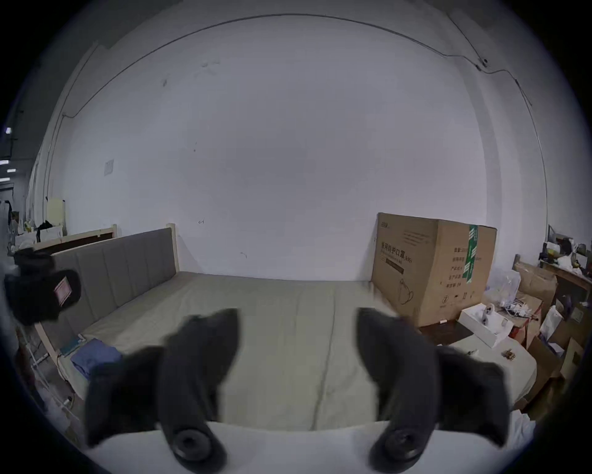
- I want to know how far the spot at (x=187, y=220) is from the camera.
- about 45 inches
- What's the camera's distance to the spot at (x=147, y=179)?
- about 43 inches
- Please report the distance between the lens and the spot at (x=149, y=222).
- about 45 inches
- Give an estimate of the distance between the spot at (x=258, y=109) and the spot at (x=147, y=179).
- about 43 inches
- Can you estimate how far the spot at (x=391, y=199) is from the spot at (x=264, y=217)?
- about 35 inches
